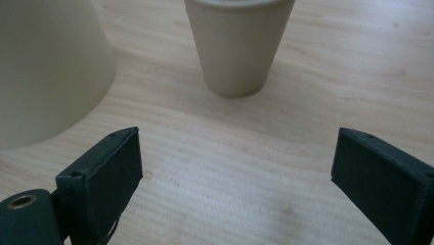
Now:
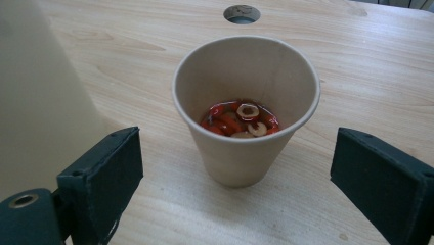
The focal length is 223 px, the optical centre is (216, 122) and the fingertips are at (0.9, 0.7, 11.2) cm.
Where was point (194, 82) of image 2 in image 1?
out of view
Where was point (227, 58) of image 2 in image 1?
out of view
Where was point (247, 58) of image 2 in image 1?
out of view
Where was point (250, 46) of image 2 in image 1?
out of view
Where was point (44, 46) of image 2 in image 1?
out of view
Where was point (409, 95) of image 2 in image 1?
[405, 26]
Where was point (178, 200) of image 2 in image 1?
[181, 107]
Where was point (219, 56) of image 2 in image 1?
out of view
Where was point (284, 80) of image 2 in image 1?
out of view
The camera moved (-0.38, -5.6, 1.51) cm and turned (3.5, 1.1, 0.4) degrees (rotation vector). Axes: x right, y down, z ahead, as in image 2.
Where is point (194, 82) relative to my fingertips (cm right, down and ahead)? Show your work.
In image 1: out of view, so can't triangulate
Estimated depth: about 13.5 cm
Right of the camera = (x - centre x) * depth / focal length = (194 - 216) * 13.5 / 223 = -1.3 cm
Down from the camera = (y - centre y) * depth / focal length = (82 - 122) * 13.5 / 223 = -2.4 cm
From the fingertips = (right, down, depth) - fingertips = (-1.3, -2.4, 13.5) - (0.9, 0.7, 11.2) = (-2.2, -3.1, 2.3) cm
Between the fingers? no
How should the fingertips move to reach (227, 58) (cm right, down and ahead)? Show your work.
In image 1: out of view, so can't triangulate
Estimated depth: about 13.9 cm
Right of the camera = (x - centre x) * depth / focal length = (227 - 216) * 13.9 / 223 = 0.7 cm
Down from the camera = (y - centre y) * depth / focal length = (58 - 122) * 13.9 / 223 = -4.0 cm
From the fingertips = (right, down, depth) - fingertips = (0.7, -4.0, 13.9) - (0.9, 0.7, 11.2) = (-0.2, -4.7, 2.7) cm
Between the fingers? no
